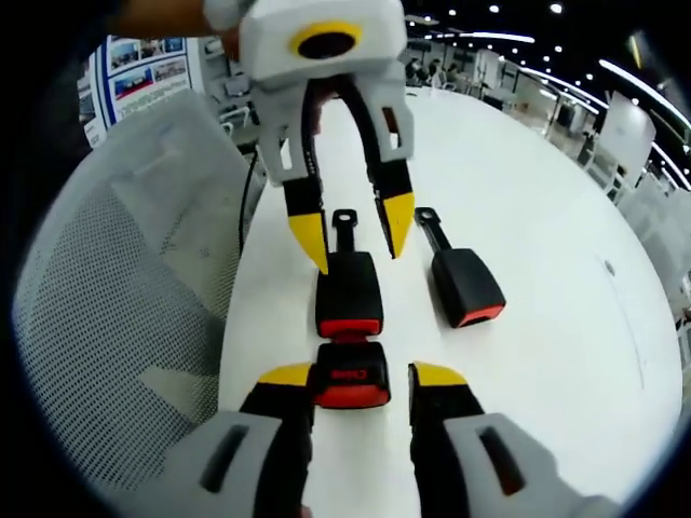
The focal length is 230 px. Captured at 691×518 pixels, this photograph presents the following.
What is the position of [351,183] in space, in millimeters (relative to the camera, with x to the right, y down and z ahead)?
(-1, -114, 311)

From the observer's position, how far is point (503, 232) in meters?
0.257

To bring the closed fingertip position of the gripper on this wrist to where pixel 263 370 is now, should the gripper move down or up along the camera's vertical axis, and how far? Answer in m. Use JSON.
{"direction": "down", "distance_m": 0.023}

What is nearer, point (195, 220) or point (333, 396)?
point (333, 396)

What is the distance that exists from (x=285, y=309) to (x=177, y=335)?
0.106 m

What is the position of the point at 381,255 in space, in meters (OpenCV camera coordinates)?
(0.030, -0.009, 0.230)

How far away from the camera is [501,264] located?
22.4 centimetres

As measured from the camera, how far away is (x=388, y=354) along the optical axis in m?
0.169

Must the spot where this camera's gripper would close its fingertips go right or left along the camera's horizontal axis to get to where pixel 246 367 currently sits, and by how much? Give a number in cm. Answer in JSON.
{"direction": "left", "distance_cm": 9.0}

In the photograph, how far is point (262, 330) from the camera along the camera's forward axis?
0.587 ft

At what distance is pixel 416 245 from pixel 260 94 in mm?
202

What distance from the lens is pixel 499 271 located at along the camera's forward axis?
218mm

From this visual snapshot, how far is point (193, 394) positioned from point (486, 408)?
9.58 inches

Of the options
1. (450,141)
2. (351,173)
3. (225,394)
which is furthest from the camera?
(450,141)

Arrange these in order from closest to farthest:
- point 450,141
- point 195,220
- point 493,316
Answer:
point 493,316 → point 195,220 → point 450,141

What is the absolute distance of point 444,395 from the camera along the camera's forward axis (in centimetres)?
7.3

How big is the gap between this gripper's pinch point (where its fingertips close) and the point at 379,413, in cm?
5.2

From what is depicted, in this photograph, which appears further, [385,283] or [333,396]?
[385,283]

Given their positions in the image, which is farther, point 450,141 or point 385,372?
point 450,141

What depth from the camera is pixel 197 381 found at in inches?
5.73

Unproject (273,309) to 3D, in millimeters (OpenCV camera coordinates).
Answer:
(-70, 40, 192)

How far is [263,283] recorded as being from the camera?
0.209 m

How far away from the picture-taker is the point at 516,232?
26.0 cm

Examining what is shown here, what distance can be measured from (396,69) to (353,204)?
0.620 ft

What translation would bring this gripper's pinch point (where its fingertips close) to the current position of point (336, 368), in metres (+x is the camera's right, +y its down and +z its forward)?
(-0.014, 0.004, 0.008)

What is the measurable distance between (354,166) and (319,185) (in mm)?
238
